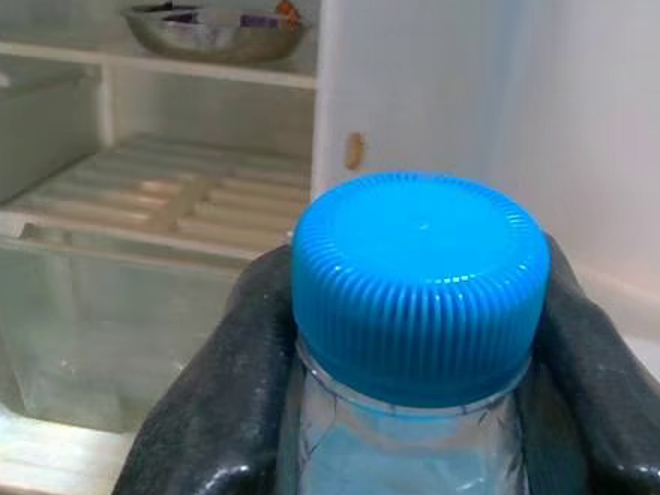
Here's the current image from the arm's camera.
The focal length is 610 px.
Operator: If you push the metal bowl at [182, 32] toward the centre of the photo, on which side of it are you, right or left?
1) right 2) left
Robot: 2)
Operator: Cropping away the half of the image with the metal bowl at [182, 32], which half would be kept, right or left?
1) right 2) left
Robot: 1)
